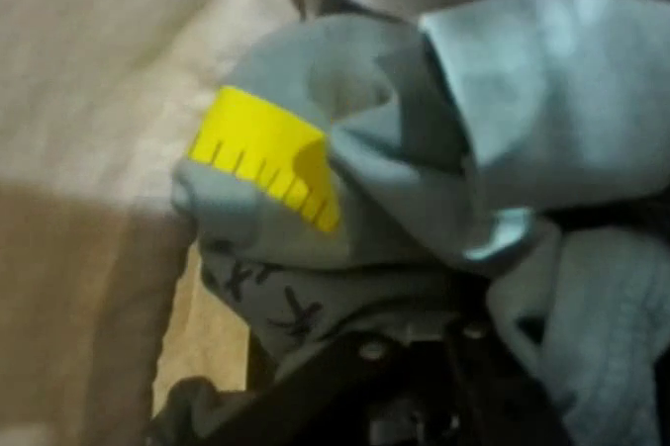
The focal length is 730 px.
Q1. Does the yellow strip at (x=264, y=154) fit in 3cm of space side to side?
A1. Yep.

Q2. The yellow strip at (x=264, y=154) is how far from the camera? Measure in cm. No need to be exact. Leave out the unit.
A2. 15

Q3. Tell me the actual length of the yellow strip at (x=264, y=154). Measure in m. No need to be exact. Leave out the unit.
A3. 0.03

